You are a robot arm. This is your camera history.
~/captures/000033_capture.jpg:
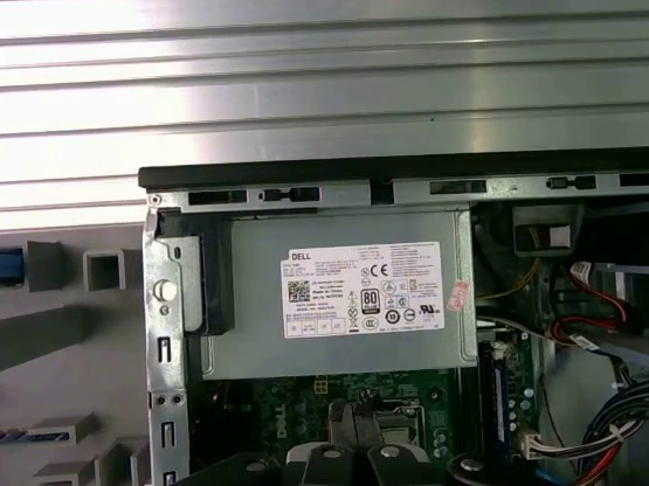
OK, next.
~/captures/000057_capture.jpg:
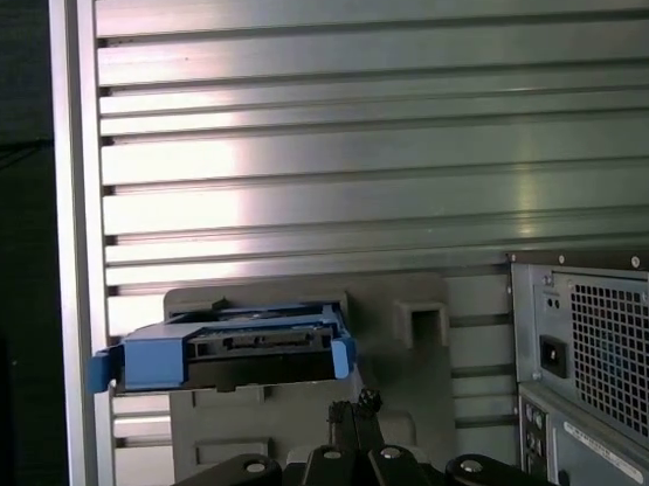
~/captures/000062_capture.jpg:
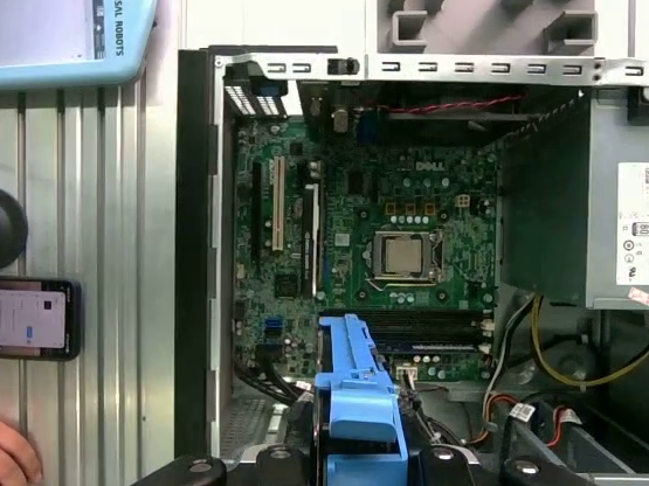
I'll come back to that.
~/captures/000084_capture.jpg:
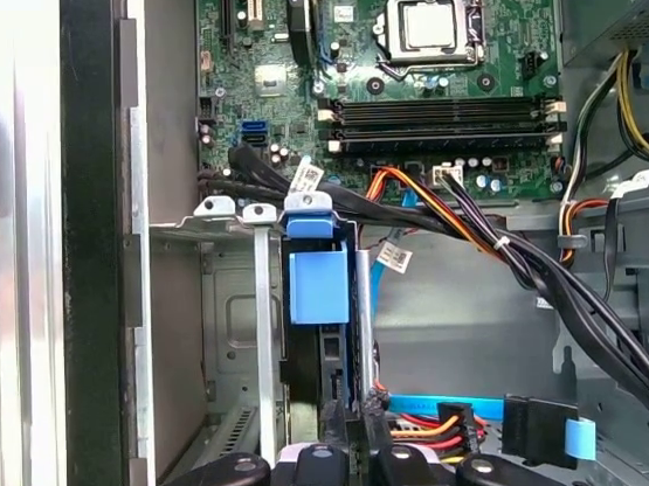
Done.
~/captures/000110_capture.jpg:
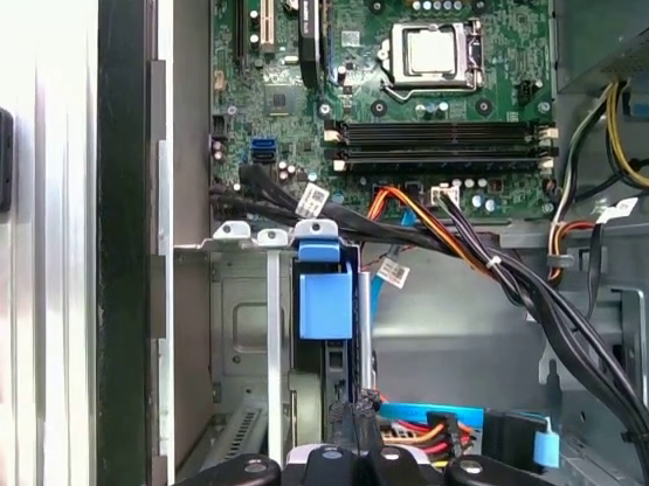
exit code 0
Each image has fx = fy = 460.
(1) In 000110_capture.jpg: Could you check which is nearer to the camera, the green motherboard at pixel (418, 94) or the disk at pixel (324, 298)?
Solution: The disk
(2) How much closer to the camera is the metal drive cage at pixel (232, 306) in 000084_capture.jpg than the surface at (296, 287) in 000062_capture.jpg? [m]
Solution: 0.109 meters
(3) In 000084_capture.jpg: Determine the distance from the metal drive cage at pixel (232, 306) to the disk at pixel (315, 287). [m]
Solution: 0.169 meters
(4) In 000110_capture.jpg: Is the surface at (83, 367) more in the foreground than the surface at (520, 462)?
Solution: No
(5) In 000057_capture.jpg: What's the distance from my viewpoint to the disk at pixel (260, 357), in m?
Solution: 0.208 meters
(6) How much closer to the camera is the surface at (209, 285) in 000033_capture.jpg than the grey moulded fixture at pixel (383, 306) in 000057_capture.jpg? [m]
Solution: 0.147 meters
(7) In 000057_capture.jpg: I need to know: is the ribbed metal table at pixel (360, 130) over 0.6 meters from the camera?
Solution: No
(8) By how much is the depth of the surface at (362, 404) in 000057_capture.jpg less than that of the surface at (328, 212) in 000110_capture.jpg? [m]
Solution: 0.102 meters
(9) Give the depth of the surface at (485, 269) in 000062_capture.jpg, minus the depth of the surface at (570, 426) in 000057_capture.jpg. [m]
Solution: 0.159 meters
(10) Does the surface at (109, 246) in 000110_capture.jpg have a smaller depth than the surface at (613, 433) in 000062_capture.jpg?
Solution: Yes
